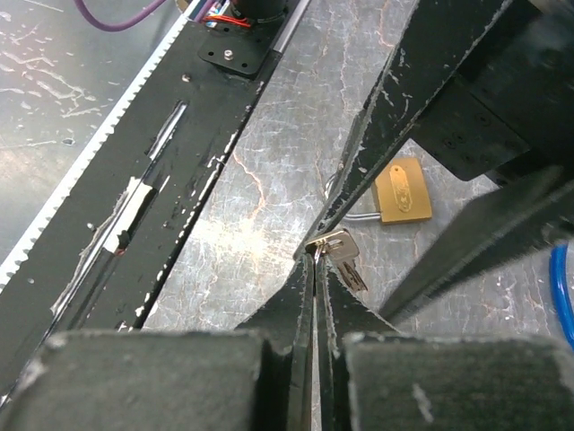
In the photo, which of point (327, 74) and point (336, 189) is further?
point (327, 74)

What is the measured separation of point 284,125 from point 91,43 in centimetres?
23.4

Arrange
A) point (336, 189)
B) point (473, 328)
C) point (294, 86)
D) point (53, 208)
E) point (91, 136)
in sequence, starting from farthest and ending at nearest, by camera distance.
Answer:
1. point (294, 86)
2. point (91, 136)
3. point (53, 208)
4. point (473, 328)
5. point (336, 189)

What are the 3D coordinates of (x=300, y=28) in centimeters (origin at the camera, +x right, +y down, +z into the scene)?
(1.7, -22.5, 46.6)

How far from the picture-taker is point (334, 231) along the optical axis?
0.486 feet

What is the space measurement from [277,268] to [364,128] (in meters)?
0.238

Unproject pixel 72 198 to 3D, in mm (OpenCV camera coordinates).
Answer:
(-196, -15, 371)

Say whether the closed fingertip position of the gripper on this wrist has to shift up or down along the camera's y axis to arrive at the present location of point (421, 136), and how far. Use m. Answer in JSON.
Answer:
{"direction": "up", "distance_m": 0.053}

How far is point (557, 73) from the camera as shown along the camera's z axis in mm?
102

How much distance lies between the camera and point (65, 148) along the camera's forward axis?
1.289 ft

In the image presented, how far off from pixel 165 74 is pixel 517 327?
1.421ft

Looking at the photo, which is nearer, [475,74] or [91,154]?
[475,74]

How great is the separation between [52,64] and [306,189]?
0.998 feet

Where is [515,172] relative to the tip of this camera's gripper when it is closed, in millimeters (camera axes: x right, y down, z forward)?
(84, -35, 5)

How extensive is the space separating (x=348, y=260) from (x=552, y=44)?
0.321ft

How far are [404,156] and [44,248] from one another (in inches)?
13.72

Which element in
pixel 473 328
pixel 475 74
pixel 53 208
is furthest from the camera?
pixel 53 208

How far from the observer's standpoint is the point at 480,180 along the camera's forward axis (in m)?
0.390

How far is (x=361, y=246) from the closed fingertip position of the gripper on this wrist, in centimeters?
22.0

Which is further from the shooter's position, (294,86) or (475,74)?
(294,86)

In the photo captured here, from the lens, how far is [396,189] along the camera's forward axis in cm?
36.8

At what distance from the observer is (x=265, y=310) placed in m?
0.092

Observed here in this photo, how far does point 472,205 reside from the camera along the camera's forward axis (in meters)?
0.163

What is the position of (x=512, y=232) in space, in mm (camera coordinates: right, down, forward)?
(74, 5, 120)

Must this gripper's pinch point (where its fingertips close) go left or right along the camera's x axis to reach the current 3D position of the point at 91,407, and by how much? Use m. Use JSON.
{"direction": "left", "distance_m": 0.027}

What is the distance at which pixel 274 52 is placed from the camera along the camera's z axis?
1.473 ft

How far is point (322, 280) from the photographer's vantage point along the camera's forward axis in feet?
0.370
